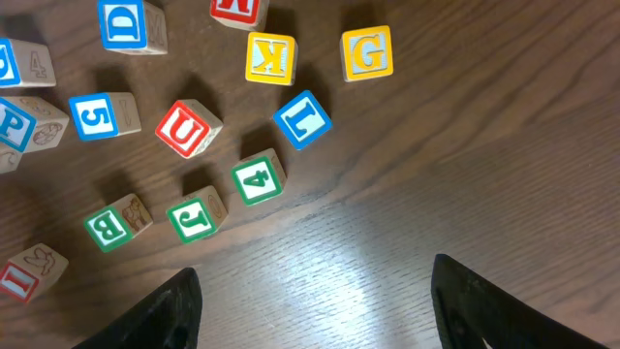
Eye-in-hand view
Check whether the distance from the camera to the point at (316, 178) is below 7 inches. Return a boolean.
False
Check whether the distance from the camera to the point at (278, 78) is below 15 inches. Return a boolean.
True
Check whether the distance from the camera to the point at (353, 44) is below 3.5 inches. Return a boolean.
False
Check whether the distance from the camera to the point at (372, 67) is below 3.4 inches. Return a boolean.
False
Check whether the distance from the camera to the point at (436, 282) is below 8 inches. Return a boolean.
True
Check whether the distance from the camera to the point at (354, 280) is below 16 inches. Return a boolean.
True
